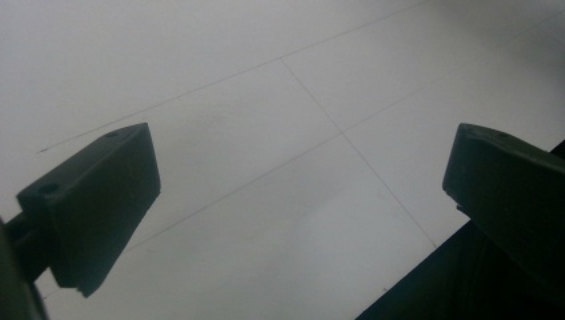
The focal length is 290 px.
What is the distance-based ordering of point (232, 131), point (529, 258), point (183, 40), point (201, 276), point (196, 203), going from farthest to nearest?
point (183, 40)
point (232, 131)
point (196, 203)
point (201, 276)
point (529, 258)

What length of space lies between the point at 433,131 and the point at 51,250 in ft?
0.849

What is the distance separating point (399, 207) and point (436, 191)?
3.6 centimetres

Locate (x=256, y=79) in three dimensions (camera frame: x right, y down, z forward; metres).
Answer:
(-0.021, -0.068, 0.246)

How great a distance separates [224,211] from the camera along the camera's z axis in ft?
0.622

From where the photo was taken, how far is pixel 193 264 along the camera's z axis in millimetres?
172

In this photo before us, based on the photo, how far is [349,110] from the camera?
243 millimetres

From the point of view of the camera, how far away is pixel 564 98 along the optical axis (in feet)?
0.925

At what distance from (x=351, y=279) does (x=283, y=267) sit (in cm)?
4.3

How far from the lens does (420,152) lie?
23.1 centimetres

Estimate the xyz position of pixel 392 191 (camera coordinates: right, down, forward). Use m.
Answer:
(0.082, 0.023, 0.212)

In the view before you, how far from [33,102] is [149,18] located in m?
0.121

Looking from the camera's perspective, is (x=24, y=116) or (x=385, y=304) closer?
(x=385, y=304)

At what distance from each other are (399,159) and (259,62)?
0.475 ft

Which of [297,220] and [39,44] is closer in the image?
[297,220]

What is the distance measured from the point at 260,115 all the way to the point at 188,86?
0.064 metres

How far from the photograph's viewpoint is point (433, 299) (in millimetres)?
182

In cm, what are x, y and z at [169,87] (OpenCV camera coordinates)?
(-9.0, -5.8, 23.2)

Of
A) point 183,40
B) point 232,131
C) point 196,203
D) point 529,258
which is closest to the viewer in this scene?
point 529,258

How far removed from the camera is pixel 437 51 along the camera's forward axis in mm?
291

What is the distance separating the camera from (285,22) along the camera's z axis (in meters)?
0.285

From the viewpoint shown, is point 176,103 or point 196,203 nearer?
point 196,203

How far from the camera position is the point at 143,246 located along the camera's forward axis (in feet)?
0.568
